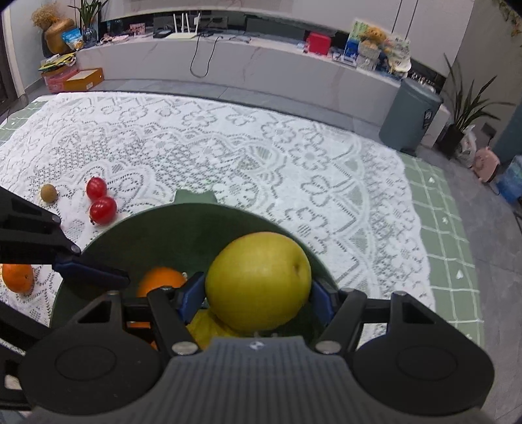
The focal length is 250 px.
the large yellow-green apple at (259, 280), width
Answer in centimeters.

6 cm

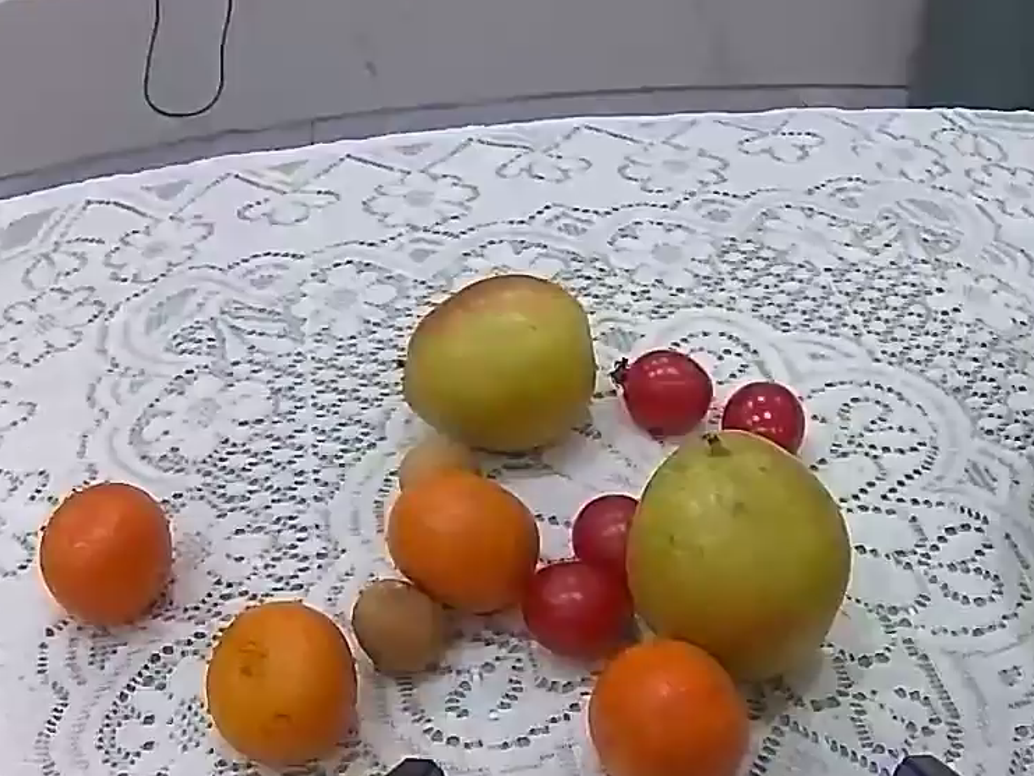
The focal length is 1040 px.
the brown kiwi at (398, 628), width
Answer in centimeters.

3 cm

